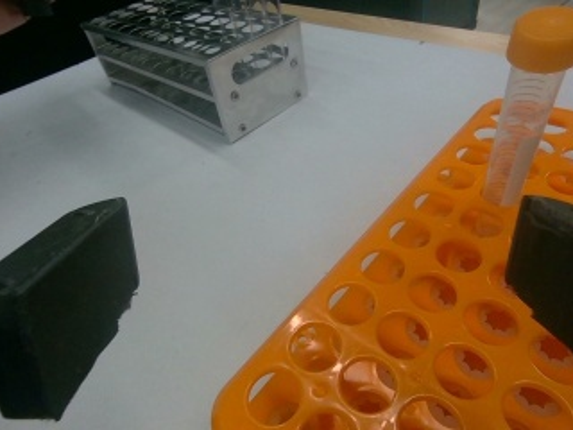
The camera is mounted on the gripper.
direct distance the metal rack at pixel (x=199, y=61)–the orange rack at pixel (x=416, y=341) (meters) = 0.254
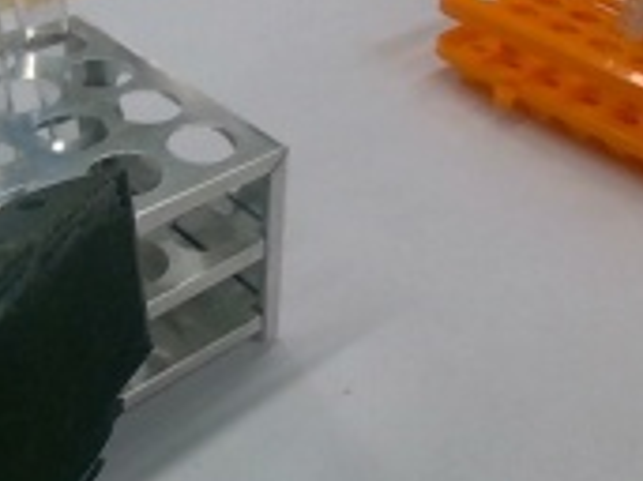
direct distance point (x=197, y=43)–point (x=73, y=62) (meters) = 0.178
